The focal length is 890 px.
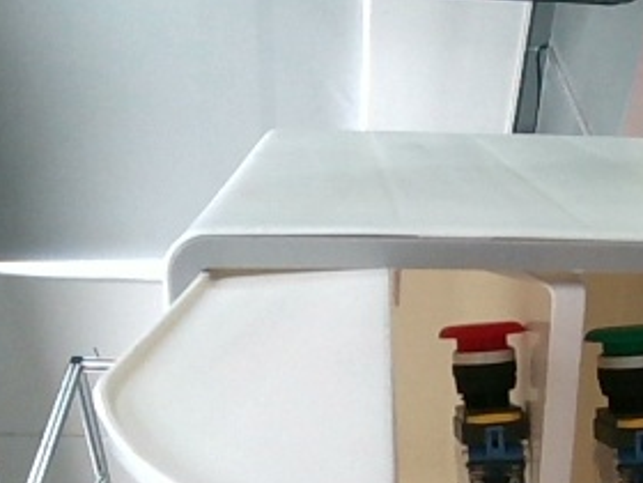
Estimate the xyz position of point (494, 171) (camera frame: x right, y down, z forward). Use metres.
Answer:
(0.087, -0.035, 0.447)

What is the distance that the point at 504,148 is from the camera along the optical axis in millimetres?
545

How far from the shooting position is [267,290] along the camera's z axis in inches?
10.66

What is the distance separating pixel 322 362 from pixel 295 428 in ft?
0.131

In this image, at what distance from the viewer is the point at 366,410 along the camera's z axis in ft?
0.565

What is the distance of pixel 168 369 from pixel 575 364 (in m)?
0.166

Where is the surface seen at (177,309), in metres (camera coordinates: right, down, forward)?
(-0.038, 0.019, 0.248)

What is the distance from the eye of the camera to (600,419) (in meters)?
0.390

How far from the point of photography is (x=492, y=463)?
382 millimetres

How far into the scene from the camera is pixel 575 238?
11.78 inches

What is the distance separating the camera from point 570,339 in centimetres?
30.7

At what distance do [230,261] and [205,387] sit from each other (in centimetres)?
11.4

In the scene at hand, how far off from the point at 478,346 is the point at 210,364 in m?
0.212

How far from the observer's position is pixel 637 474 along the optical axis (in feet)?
1.235

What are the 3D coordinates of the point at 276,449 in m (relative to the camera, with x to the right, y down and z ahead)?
(-0.008, 0.036, 0.155)

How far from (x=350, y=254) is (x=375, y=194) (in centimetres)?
8.2

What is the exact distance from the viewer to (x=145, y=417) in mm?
170

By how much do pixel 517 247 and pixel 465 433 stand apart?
0.118m
